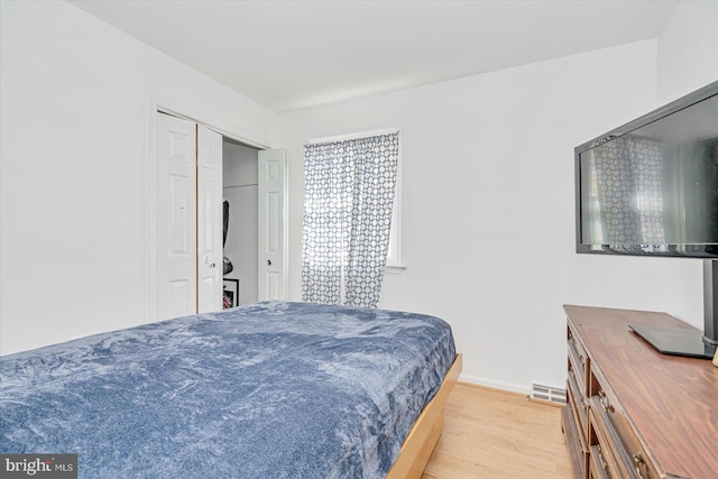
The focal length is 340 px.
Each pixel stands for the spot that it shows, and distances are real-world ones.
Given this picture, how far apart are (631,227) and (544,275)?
1428 millimetres

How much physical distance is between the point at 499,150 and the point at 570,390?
1864 mm

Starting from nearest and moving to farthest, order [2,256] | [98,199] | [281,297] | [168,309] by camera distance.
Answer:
[2,256] < [98,199] < [168,309] < [281,297]

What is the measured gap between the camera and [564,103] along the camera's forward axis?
268 cm

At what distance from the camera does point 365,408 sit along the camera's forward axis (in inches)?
40.3

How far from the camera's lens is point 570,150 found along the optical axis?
2635 millimetres

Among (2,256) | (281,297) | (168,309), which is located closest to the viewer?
(2,256)

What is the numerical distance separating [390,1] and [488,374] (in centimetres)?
287

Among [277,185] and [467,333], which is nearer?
[467,333]

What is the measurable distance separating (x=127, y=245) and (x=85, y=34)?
54.8 inches

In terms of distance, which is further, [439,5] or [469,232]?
[469,232]

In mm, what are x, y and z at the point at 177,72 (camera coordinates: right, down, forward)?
(-1491, -1376, 2822)

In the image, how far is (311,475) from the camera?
0.75 meters

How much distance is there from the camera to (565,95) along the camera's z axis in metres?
2.67

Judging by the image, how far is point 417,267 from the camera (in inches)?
126

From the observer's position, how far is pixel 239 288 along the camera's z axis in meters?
4.37

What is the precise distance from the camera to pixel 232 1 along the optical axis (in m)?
2.10

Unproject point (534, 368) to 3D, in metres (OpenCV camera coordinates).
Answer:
(1.40, 1.03, 2.74)

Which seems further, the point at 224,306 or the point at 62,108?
the point at 224,306

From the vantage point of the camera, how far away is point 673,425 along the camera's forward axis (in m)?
0.71

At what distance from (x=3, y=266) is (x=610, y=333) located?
299cm

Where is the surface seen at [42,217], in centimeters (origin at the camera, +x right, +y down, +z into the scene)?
(-185, -13, 200)

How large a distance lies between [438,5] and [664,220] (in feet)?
5.75
